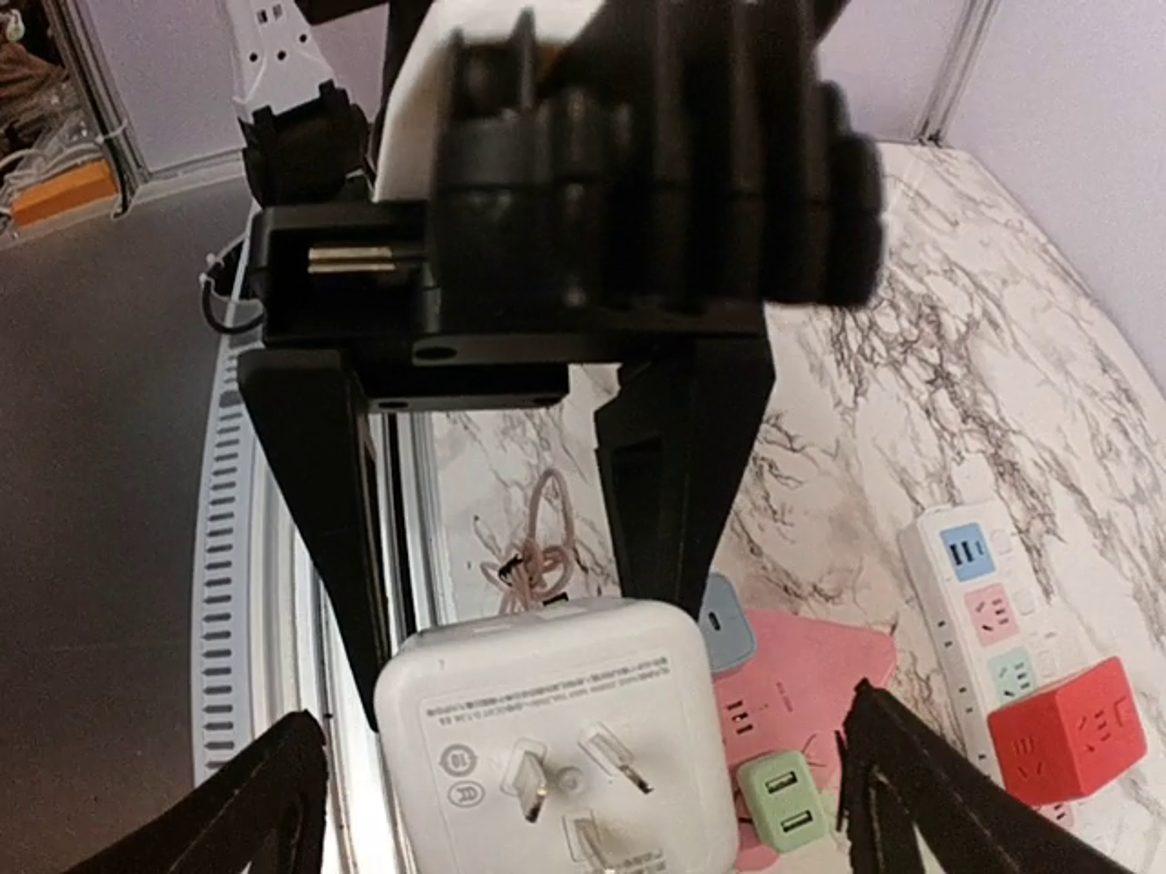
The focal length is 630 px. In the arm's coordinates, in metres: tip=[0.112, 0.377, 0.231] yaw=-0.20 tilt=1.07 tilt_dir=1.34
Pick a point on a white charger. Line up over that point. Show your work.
White charger: at (552, 736)
Spot straight below the gripper: (575, 751)
Gap right in the image: about -0.004 m
Gap up in the image: about 0.002 m
Image right, in the arm's axes = (cos(yaw), sin(yaw)) = (cos(-0.20), sin(-0.20)) = (0.980, -0.199)
Image up, in the arm's axes = (-sin(yaw), cos(yaw)) = (0.199, 0.980)
Move = gap right * image right + gap up * image up = -0.004 * (0.980, -0.199) + 0.002 * (0.199, 0.980) = (-0.004, 0.003) m
New position = tip + move = (0.112, 0.377) + (-0.004, 0.003) = (0.108, 0.380) m
Distance to move = sqrt((-0.004)^2 + 0.003^2) = 0.005 m
Lined up before moving (within 0.02 m)? 0.005 < 0.02, so yes
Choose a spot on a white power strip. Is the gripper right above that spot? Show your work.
White power strip: at (1002, 638)
Spot straight below the gripper: (575, 751)
Gap right in the image: about 0.261 m
Gap up in the image: about 0.059 m
Image right, in the arm's axes = (cos(yaw), sin(yaw)) = (cos(-0.20), sin(-0.20)) = (0.980, -0.199)
Image up, in the arm's axes = (-sin(yaw), cos(yaw)) = (0.199, 0.980)
Move = gap right * image right + gap up * image up = 0.261 * (0.980, -0.199) + 0.059 * (0.199, 0.980) = (0.268, 0.006) m
New position = tip + move = (0.112, 0.377) + (0.268, 0.006) = (0.380, 0.383) m
Distance to move = sqrt(0.268^2 + 0.006^2) = 0.268 m
Lined up (within 0.02 m)? 0.268 >= 0.02, so no
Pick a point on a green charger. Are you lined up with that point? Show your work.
Green charger: at (778, 791)
Spot straight below the gripper: (575, 751)
Gap right in the image: about 0.089 m
Gap up in the image: about -0.004 m
Image right, in the arm's axes = (cos(yaw), sin(yaw)) = (cos(-0.20), sin(-0.20)) = (0.980, -0.199)
Image up, in the arm's axes = (-sin(yaw), cos(yaw)) = (0.199, 0.980)
Move = gap right * image right + gap up * image up = 0.089 * (0.980, -0.199) + (-0.004) * (0.199, 0.980) = (0.086, -0.022) m
New position = tip + move = (0.112, 0.377) + (0.086, -0.022) = (0.198, 0.355) m
Distance to move = sqrt(0.086^2 + (-0.022)^2) = 0.089 m
Lined up (within 0.02 m)? 0.089 >= 0.02, so no
